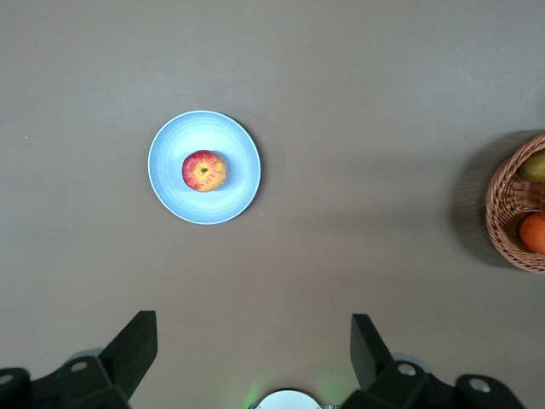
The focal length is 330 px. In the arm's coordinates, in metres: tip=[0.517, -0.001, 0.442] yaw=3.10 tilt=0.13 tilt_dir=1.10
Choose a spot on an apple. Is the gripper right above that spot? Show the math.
Apple: at (203, 168)
Where the gripper would land: (282, 192)
Error right in the picture ≈ -0.125 m
Error up in the picture ≈ 0.053 m
Picture right, in the arm's axes = (cos(yaw), sin(yaw)) = (cos(3.10), sin(3.10)) = (-0.999, 0.042)
Picture up, in the arm's axes = (-sin(yaw), cos(yaw)) = (-0.042, -0.999)
Move = error right × picture right + error up × picture up = -0.125 × (-0.999, 0.042) + 0.053 × (-0.042, -0.999) = (0.123, -0.058) m
New position = tip + move = (0.517, -0.001) + (0.123, -0.058) = (0.640, -0.059) m
Length of the move = √(0.123² + (-0.058)²) = 0.136 m
Lined up (within 0.02 m)? 0.136 ≥ 0.02, so no
